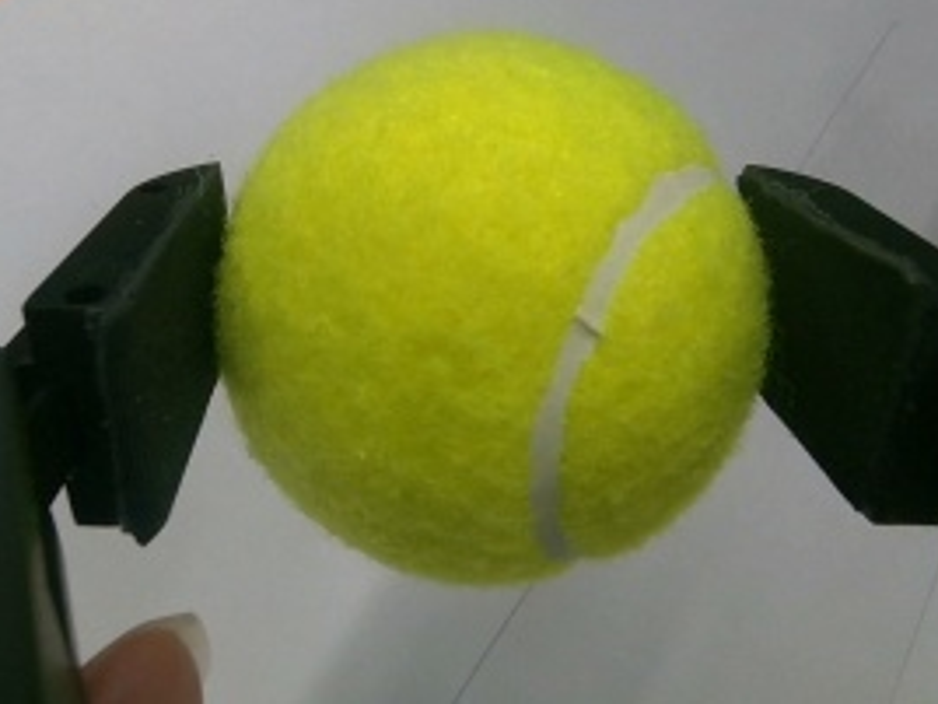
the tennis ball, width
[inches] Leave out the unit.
2.6
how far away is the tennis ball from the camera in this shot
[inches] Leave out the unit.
3.0
